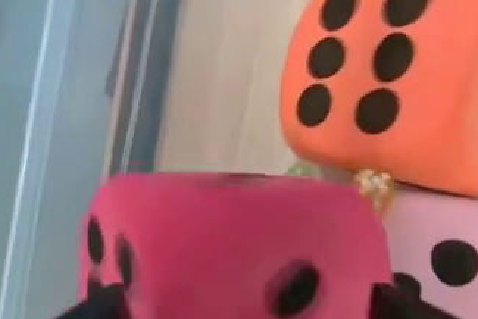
> In a depth map where nearer surfaces are rendered brighter, which of the red die at (225, 313) or the orange die at (416, 71) would appear brighter? Format: JSON
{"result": "the red die"}
> In image terms, which way, right or left, should the gripper shift to go from the red die at (225, 313) over to the orange die at (416, 71)? Format: JSON
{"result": "right"}
> Pushed sideways the short way to the frame's border, which border does the orange die at (416, 71) hit, right or left? Format: JSON
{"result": "right"}
> Reading the photo as a north-up map, which of the red die at (225, 313) or the orange die at (416, 71) would you reach first when walking in from its southern edge? Format: JSON
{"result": "the red die"}
> Would the orange die at (416, 71) need a longer hook than the red die at (225, 313) to pull it in to the camera? Format: JSON
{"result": "yes"}
> Trimming the image upward from its lower edge, which of the pale pink die at (453, 271) or the orange die at (416, 71) is the last to be trimmed off? Format: JSON
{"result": "the orange die"}
